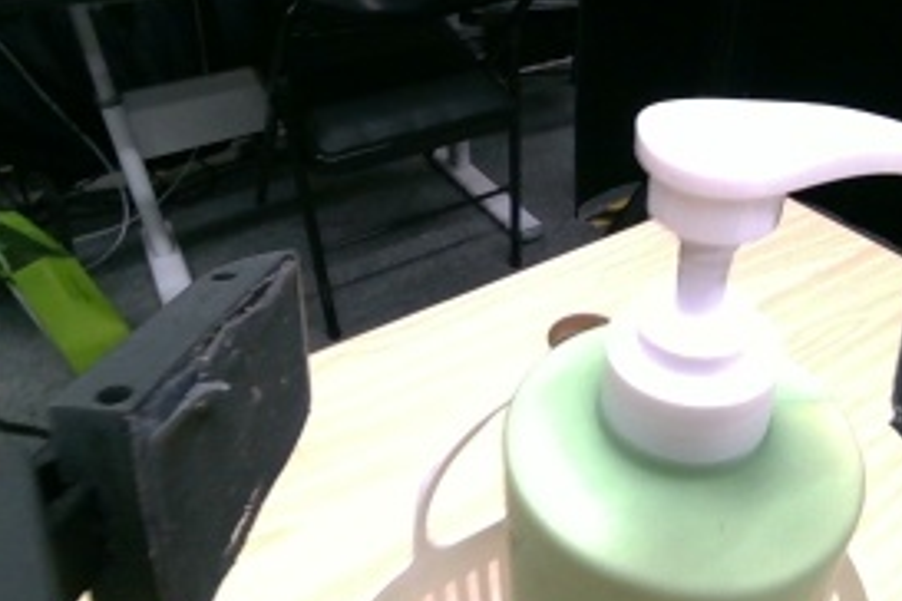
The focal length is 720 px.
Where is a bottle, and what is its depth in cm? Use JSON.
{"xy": [682, 513], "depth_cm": 13.9}
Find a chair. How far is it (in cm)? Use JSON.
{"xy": [417, 67], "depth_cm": 133.7}
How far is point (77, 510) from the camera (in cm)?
6.1
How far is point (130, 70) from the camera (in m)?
1.699
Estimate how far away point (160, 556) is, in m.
0.065
